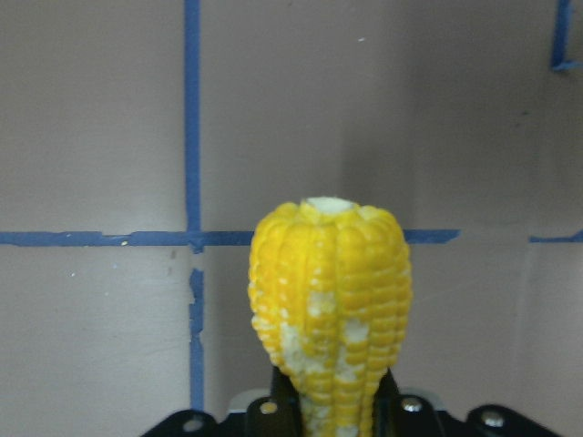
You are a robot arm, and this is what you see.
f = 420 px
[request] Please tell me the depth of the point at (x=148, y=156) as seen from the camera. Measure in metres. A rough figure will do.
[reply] Roughly 0.30 metres from the viewpoint.
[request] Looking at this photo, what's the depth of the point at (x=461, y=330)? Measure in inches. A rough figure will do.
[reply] About 13 inches.
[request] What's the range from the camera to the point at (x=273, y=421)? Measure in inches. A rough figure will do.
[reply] Somewhere near 4 inches.
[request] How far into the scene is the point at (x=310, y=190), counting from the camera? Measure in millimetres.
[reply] Estimated at 308 millimetres.
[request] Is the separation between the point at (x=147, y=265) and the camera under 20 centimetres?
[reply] No
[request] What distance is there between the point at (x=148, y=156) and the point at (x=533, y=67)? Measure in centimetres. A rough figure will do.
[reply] roughly 28 centimetres
